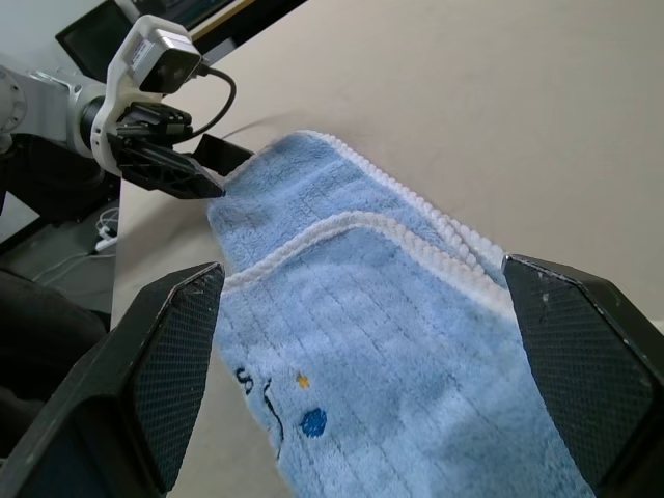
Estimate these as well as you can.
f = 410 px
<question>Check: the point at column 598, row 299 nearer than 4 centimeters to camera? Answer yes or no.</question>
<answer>no</answer>
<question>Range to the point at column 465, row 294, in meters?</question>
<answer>It's roughly 0.168 meters from the lens.</answer>
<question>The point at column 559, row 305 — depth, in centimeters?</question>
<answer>Somewhere near 7.7 centimeters.</answer>
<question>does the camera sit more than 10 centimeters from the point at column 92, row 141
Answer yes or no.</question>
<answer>yes</answer>
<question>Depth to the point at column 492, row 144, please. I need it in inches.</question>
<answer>Somewhere near 9.3 inches.</answer>
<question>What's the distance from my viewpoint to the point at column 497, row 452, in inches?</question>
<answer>I'd say 5.1 inches.</answer>
